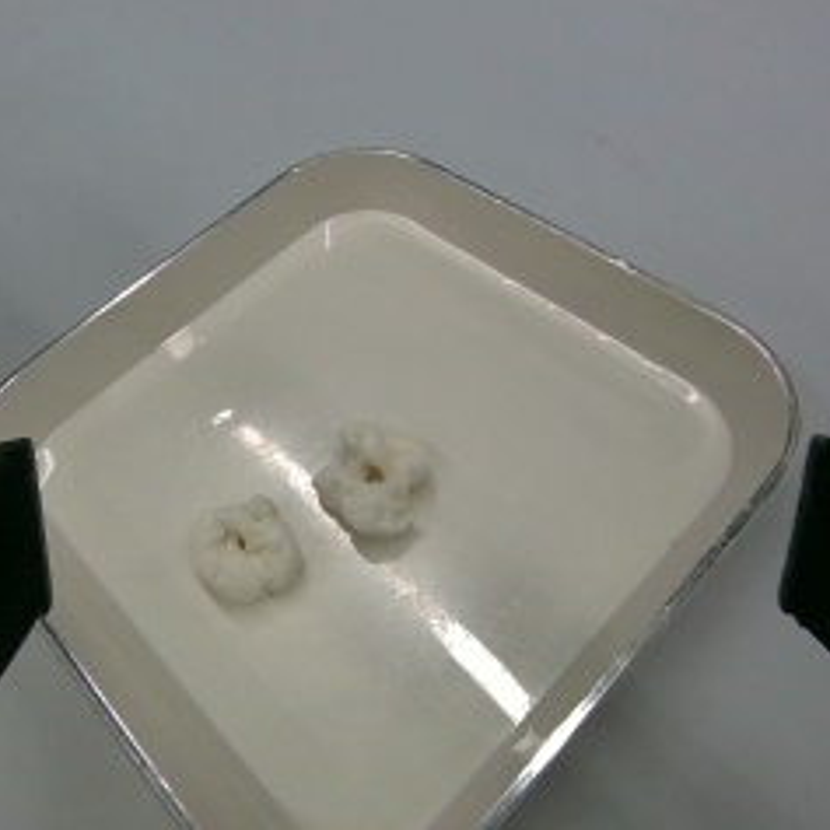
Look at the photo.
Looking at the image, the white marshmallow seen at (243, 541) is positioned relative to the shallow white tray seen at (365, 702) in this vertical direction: up.
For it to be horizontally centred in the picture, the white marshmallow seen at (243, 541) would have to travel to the right.
